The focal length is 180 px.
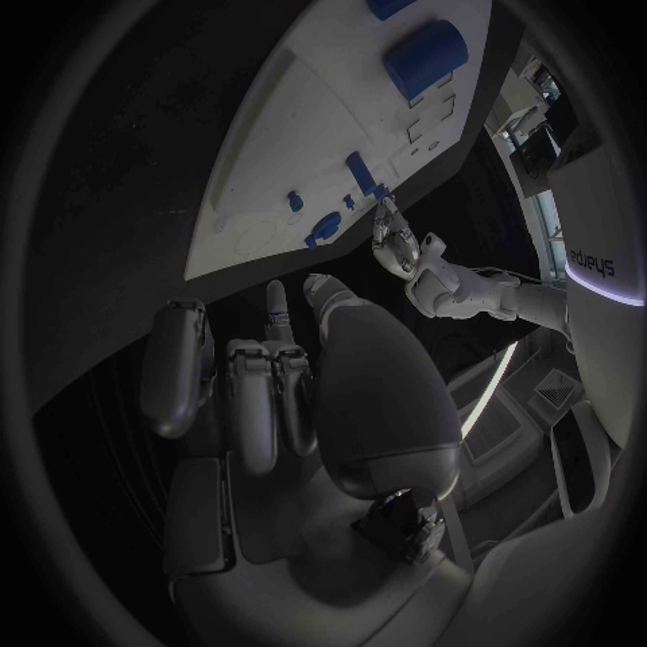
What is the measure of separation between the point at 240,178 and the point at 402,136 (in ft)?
0.710

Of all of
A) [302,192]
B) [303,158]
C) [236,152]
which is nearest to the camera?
[236,152]

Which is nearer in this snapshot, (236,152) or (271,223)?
(236,152)

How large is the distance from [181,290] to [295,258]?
0.889 ft

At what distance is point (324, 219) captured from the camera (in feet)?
0.983

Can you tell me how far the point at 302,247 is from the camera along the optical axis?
0.368 metres

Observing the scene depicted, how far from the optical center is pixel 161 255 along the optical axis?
13.2 cm

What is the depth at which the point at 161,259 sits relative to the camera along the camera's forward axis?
0.136m

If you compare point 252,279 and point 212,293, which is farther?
point 252,279

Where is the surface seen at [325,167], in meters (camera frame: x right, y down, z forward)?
(0.006, -0.123, 0.154)

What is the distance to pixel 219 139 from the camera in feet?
0.285

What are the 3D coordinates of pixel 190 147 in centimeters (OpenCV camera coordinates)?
(-8.4, -9.2, 7.7)

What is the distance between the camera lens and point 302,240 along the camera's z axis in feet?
1.111

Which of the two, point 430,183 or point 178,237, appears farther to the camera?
point 430,183

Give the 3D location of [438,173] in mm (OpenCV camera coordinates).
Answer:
(359, -362, 403)

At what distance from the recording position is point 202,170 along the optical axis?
0.099 m

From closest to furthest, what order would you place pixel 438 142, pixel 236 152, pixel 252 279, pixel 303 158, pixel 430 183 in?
pixel 236 152, pixel 303 158, pixel 438 142, pixel 252 279, pixel 430 183

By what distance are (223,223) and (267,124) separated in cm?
10.0

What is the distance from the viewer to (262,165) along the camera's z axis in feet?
0.359

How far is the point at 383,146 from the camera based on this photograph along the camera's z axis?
0.601 ft

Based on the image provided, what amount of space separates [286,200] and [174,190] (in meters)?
0.107

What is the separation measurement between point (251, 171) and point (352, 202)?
20.9cm

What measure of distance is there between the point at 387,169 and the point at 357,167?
136mm
